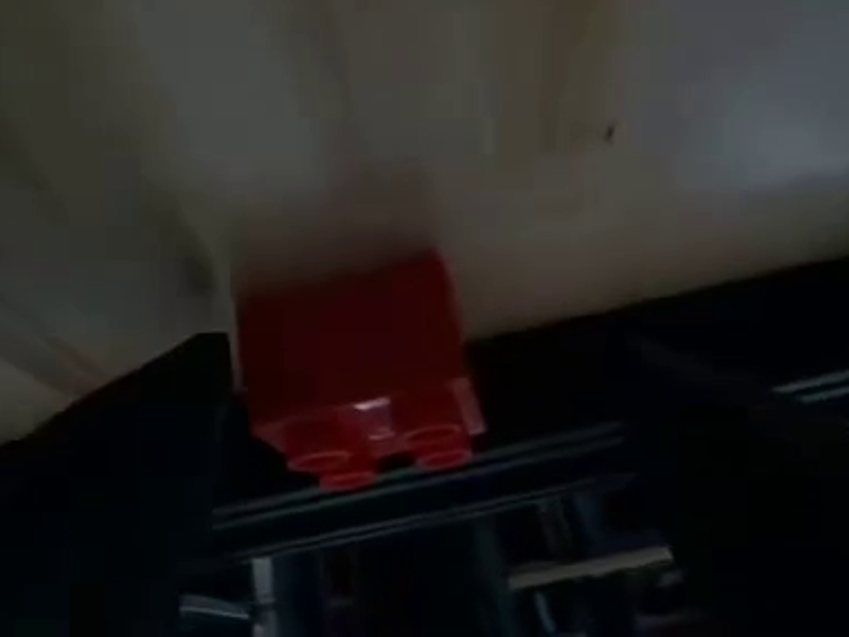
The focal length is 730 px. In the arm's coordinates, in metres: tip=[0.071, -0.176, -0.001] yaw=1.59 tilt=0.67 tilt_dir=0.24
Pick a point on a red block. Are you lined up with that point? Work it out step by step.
Red block: at (351, 345)
Spot straight below the gripper: (431, 362)
Offset right in the image ≈ -0.012 m
Offset up in the image ≈ 0.007 m
Image right, in the arm's axes = (cos(yaw), sin(yaw)) = (cos(1.59), sin(1.59)) = (-0.019, 1.000)
Image up, in the arm's axes = (-sin(yaw), cos(yaw)) = (-1.000, -0.019)
Move = offset right * image right + offset up * image up = -0.012 * (-0.019, 1.000) + 0.007 * (-1.000, -0.019) = (-0.007, -0.012) m
New position = tip + move = (0.071, -0.176) + (-0.007, -0.012) = (0.064, -0.188) m
Length of the move = sqrt((-0.007)^2 + (-0.012)^2) = 0.014 m
Lined up (within 0.02 m)? 0.014 < 0.02, so yes
